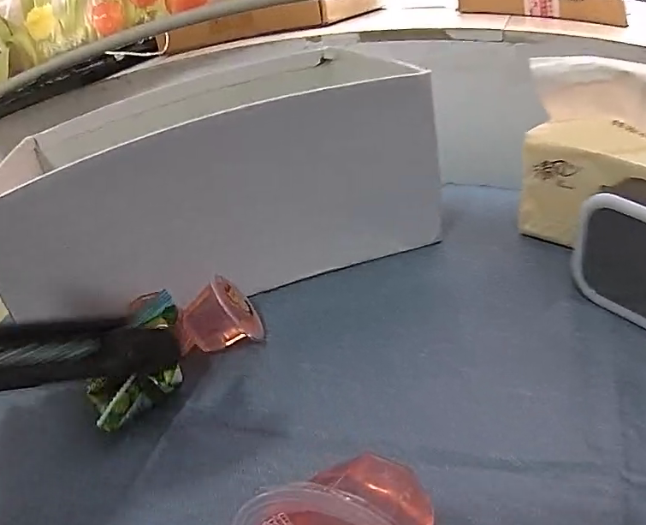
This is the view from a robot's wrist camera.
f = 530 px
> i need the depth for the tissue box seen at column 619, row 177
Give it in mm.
283 mm
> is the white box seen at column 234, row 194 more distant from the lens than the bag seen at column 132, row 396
Yes
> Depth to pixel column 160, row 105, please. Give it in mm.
448 mm
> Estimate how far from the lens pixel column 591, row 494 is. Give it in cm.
17 cm
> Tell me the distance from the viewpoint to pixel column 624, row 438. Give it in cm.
19 cm
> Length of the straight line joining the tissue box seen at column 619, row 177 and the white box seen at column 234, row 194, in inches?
9 in
